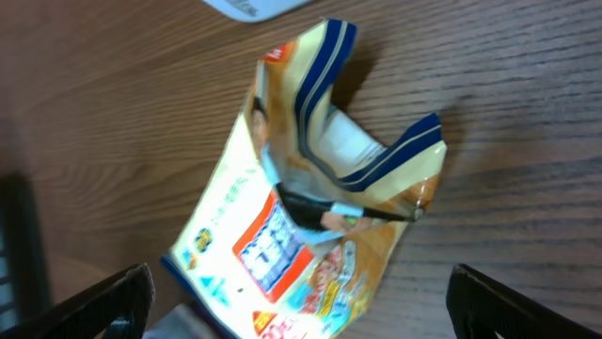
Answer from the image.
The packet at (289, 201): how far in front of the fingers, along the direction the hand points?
0.024 m
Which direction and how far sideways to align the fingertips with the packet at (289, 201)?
Left 0.003 m
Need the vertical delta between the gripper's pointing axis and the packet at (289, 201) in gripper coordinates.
Up 0.014 m
